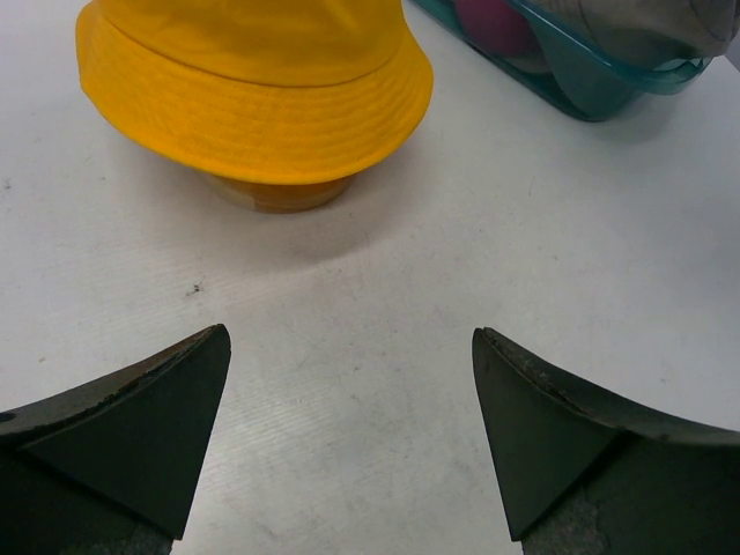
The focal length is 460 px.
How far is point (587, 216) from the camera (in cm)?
43.2
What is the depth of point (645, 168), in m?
0.47
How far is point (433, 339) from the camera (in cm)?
35.2
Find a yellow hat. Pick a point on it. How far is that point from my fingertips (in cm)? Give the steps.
Where the fingertips would meet: pixel (352, 335), depth: about 14.9 cm
Yellow hat: pixel (260, 91), depth: about 24.7 cm
Ahead = object depth - fingertip depth = 24.7 - 14.9 = 9.8 cm
Right of the fingertips: about -5.3 cm
Down from the fingertips: about -12.1 cm
Total distance = sqrt(ahead^2 + right^2 + down^2) = sqrt(9.8^2 + (-5.3)^2 + (-12.1)^2) = 16.4 cm
